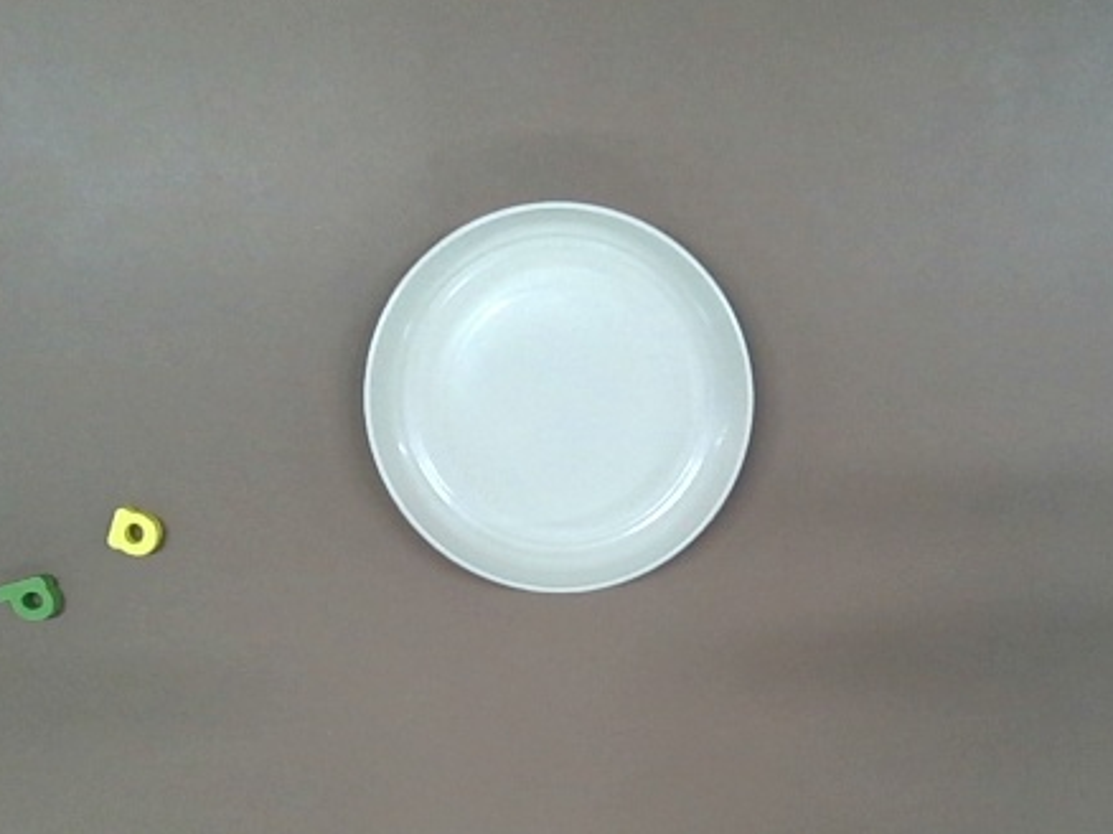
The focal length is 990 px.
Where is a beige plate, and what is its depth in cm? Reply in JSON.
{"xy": [560, 395], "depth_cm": 51.8}
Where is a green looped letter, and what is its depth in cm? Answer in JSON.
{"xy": [29, 598], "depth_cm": 54.9}
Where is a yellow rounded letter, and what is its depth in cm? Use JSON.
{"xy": [138, 532], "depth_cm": 54.3}
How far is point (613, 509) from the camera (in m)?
0.534
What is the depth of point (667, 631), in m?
0.560
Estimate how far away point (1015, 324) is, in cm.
51.7
